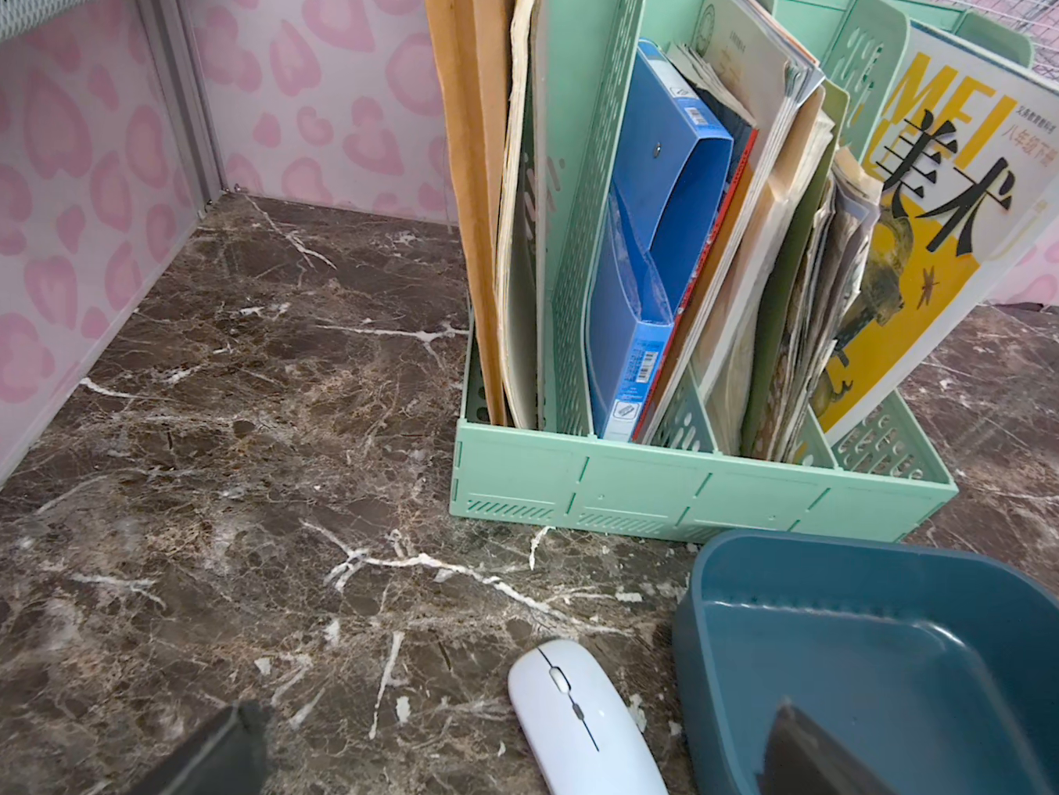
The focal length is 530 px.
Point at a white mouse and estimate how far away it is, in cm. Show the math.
Position in the image: (580, 728)
Endpoints: (547, 782), (642, 738)
Size in the image = sqrt((642 - 547)**2 + (782 - 738)**2) = 105 px
Real size ~ 5.5 cm
Depth = focal length * real size / size in the image = 530 * 5.5 / 105 = 27.8 cm
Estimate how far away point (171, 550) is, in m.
0.333
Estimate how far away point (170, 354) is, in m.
0.438
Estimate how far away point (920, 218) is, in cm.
34.6
